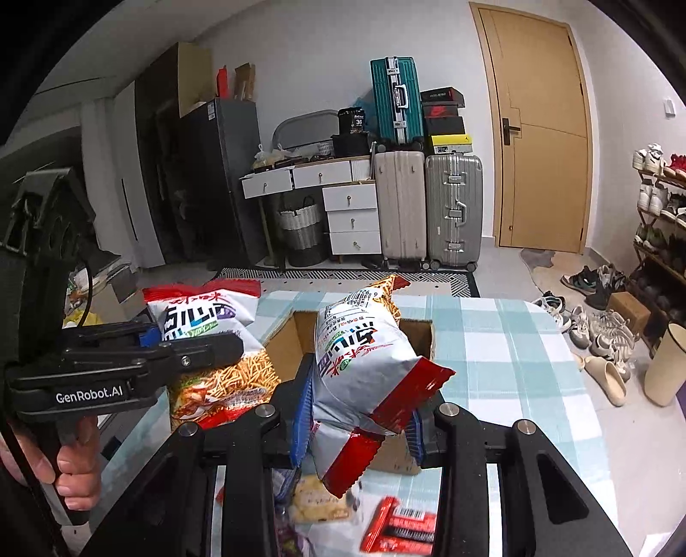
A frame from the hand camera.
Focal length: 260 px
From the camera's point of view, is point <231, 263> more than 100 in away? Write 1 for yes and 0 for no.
0
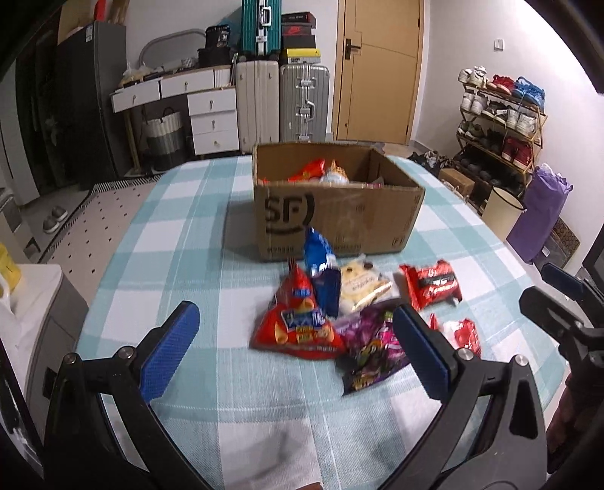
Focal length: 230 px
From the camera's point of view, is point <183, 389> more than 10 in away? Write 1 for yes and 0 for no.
0
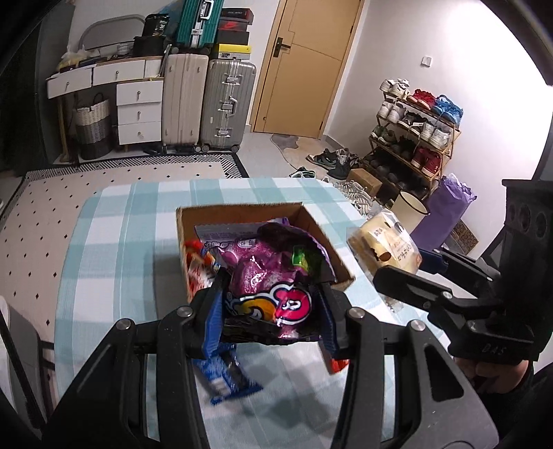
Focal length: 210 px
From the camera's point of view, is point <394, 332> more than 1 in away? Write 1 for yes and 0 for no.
1
